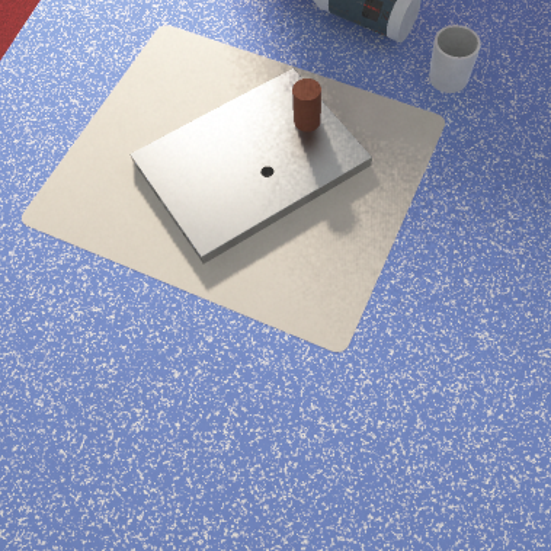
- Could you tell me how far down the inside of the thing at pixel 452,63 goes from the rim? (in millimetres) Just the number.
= 52
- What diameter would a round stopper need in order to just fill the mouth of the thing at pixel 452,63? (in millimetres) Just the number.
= 43
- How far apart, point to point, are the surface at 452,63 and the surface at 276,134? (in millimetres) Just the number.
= 200
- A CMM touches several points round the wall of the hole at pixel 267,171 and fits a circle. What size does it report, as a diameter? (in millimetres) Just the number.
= 14
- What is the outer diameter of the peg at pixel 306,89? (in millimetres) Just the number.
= 29
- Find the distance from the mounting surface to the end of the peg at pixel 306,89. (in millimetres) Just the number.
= 49
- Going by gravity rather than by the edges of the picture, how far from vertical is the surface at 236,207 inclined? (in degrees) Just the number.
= 90
